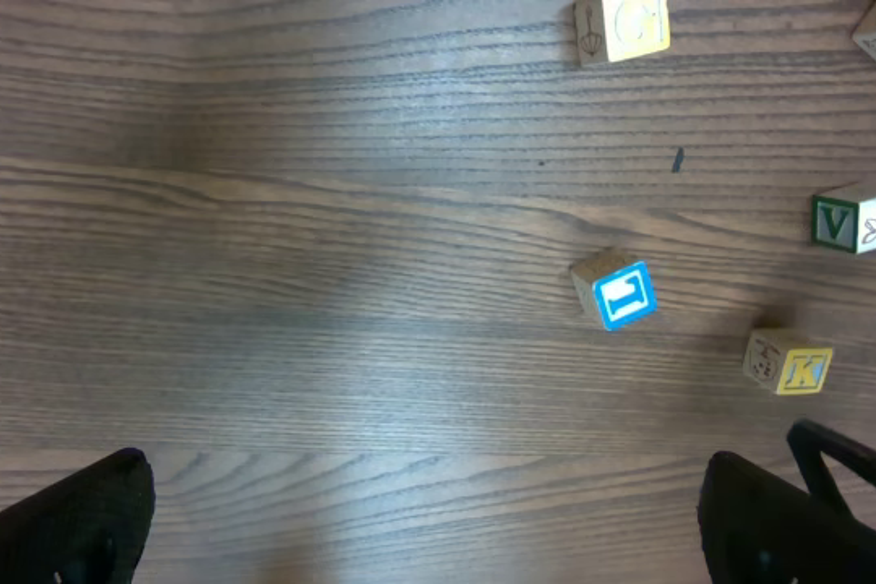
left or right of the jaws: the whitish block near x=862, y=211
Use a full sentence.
With the gripper as reference, the whitish block near x=862, y=211 sits to the right.

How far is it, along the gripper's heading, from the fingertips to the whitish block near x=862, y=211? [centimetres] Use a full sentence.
Depth-wise, along the approach, the whitish block near x=862, y=211 lies in front of the fingers by 19.9 centimetres.

